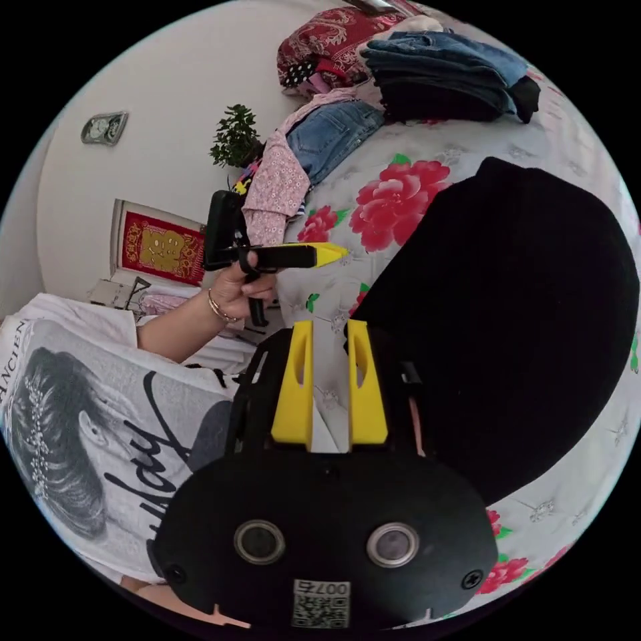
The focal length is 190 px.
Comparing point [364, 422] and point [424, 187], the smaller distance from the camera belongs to point [364, 422].
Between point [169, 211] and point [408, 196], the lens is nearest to point [408, 196].
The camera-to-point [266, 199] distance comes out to 451 millimeters.
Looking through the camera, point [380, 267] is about 272 millimeters away.
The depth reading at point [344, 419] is 266 millimeters.
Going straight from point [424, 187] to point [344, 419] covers 392 millimeters.
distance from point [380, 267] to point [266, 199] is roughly 411 millimeters
